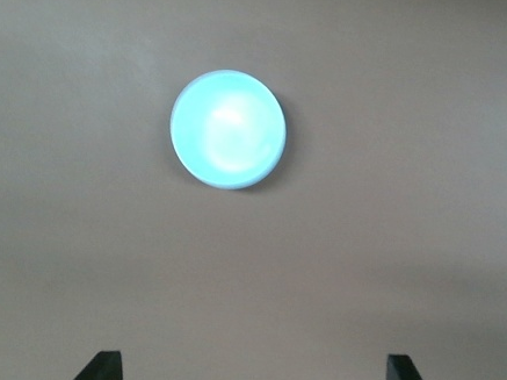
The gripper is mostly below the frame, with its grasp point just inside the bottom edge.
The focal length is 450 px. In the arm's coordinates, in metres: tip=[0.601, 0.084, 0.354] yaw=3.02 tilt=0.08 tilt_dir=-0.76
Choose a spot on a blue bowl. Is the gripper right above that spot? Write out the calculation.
Blue bowl: pixel (227, 130)
Spot straight below the gripper: (295, 230)
Gap right in the image ≈ -0.072 m
Gap up in the image ≈ 0.113 m
Image right, in the arm's axes = (cos(yaw), sin(yaw)) = (cos(3.02), sin(3.02)) = (-0.993, 0.121)
Image up, in the arm's axes = (-sin(yaw), cos(yaw)) = (-0.121, -0.993)
Move = gap right × image right + gap up × image up = -0.072 × (-0.993, 0.121) + 0.113 × (-0.121, -0.993) = (0.058, -0.121) m
Goal = tip + move = (0.601, 0.084) + (0.058, -0.121) = (0.659, -0.037) m
Length of the move = √(0.058² + (-0.121)²) = 0.134 m
Lined up (within 0.02 m)? 0.134 ≥ 0.02, so no
